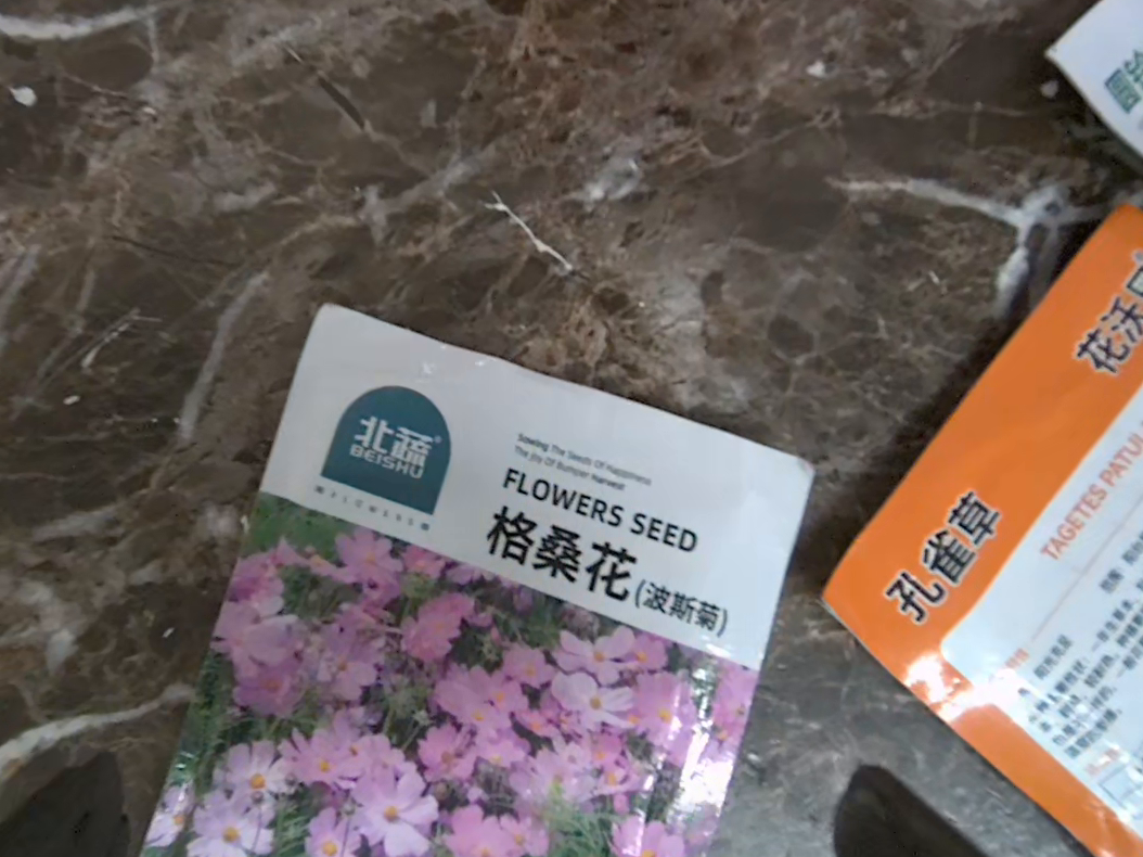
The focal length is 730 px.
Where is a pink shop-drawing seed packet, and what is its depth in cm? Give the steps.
Position in the image: (432, 827)
Edge pixels: (203, 668), (713, 833)
Apparent span = sqrt((713 - 203)^2 + (833 - 668)^2) = 536 px
Real span: about 11.1 cm
Depth = focal length * real span / apparent span = 730 * 11.1 / 536 = 15.1 cm
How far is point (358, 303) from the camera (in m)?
0.172
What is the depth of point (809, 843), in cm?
15.5
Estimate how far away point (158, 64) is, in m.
0.180
